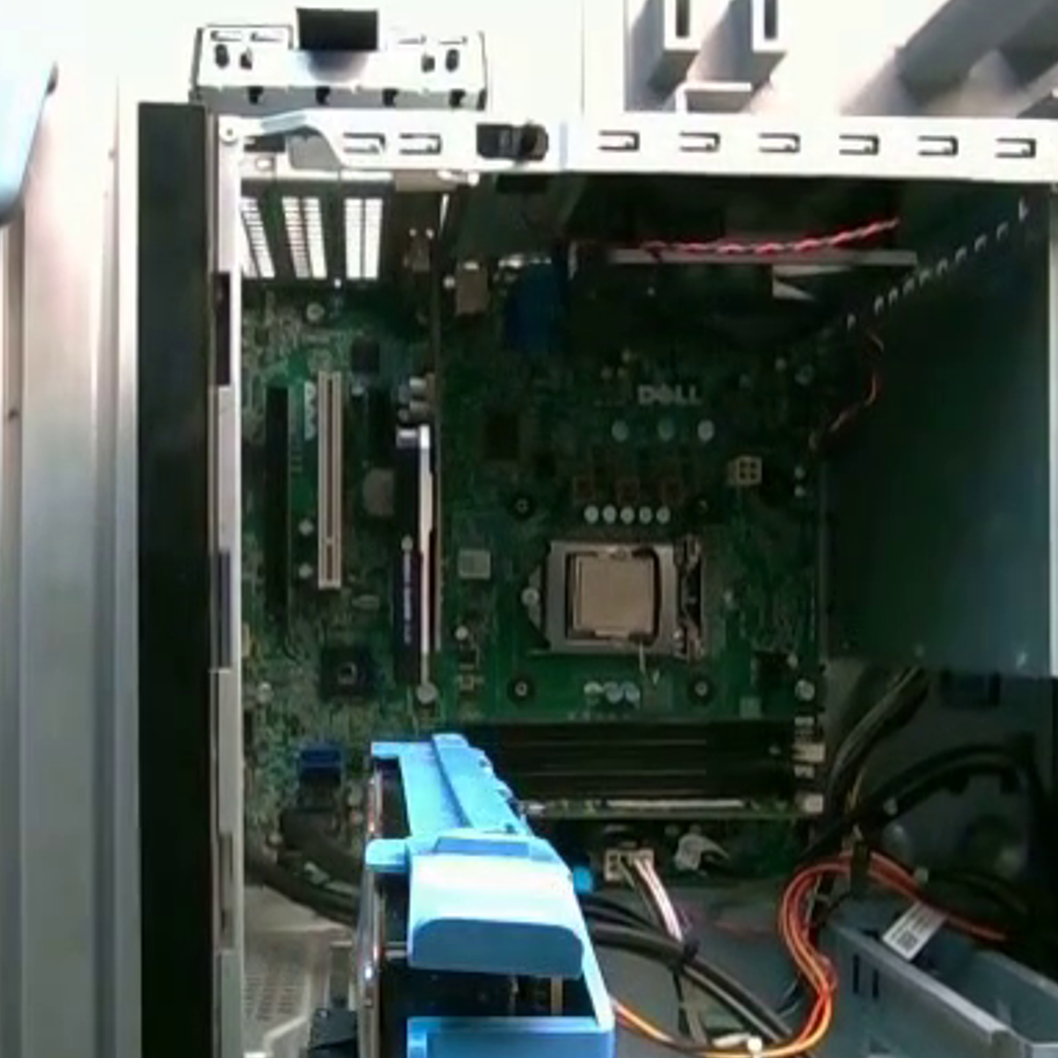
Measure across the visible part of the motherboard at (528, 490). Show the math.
Real size ≈ 20.8 cm
Opposite edges: (523, 273), (537, 804)
Size in the image = sqrt((537 - 523)^2 + (804 - 273)^2) = 531 px
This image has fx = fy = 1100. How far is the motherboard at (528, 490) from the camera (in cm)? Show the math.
Distance = focal length * real size / size in the image = 1100 * 20.8 / 531 = 43.1 cm
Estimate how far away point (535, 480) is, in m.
0.448
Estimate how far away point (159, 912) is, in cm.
28.8
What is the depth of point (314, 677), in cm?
44.5
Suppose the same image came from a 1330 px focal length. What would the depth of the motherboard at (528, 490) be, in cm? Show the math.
Distance = focal length * real size / size in the image = 1330 * 20.8 / 531 = 52.1 cm
